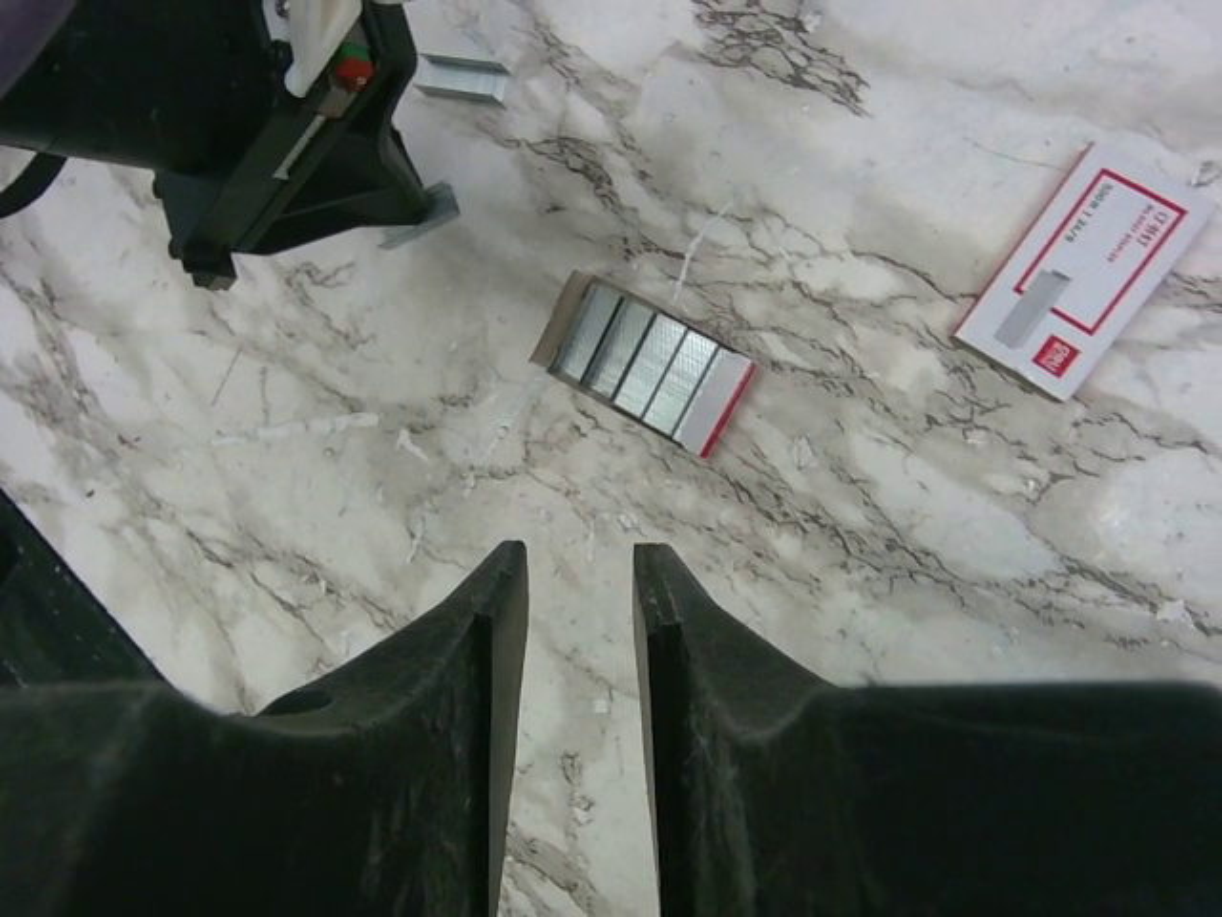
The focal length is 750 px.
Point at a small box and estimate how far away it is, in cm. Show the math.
Position in the image: (1117, 224)
Edges: (1013, 369), (1157, 171)
Apparent span = √((1157 − 1013)² + (369 − 171)²) = 245 px
Actual span ≈ 6.9 cm
Distance from the camera = focal length × actual span / apparent span = 750 × 6.9 / 245 = 21.1 cm
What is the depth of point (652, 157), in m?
0.273
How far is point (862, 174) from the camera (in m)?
0.252
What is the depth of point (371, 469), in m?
0.316
